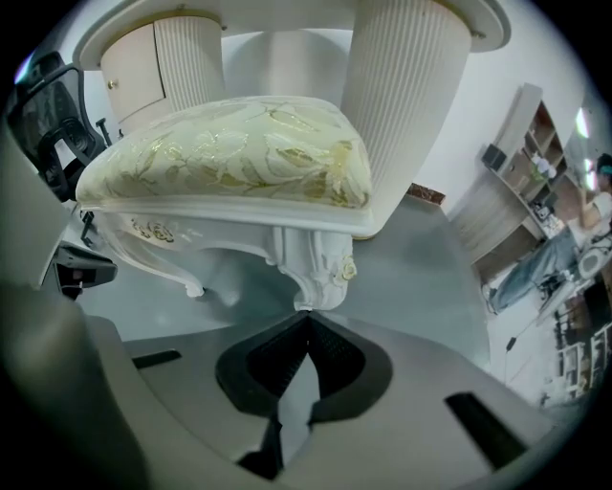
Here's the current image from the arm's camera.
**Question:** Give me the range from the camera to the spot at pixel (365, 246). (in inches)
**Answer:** 20.6 in

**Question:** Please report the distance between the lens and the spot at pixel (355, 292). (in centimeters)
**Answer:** 43.5 cm

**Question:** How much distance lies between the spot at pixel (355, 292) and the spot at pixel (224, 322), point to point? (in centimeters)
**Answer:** 41.3 cm

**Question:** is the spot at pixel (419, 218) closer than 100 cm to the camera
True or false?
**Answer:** true

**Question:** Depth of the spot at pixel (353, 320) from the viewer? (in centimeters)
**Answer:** 37.9 cm

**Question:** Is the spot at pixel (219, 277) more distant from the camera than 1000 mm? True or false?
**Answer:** false

